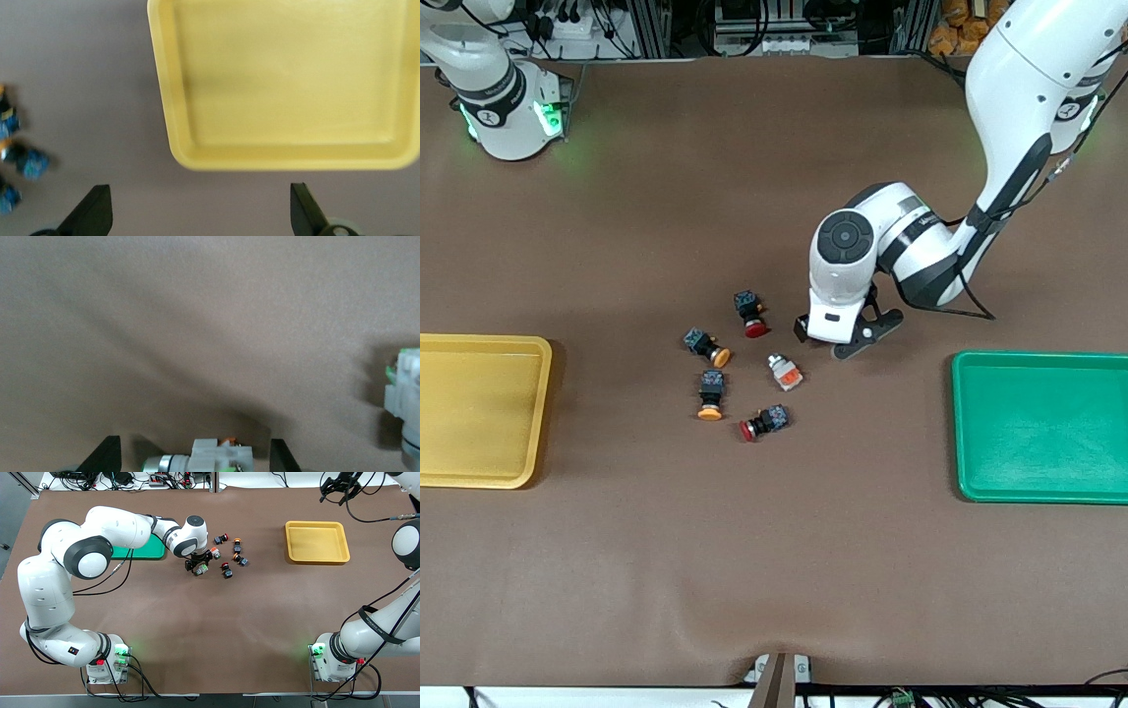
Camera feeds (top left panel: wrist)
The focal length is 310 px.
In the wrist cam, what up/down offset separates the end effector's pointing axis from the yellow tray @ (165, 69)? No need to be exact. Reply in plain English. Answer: Jog 44 mm up.
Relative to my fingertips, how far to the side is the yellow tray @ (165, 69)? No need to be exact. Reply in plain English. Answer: Something like 60 mm to the left.
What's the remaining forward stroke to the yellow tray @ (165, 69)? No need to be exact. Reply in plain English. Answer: Approximately 241 mm.
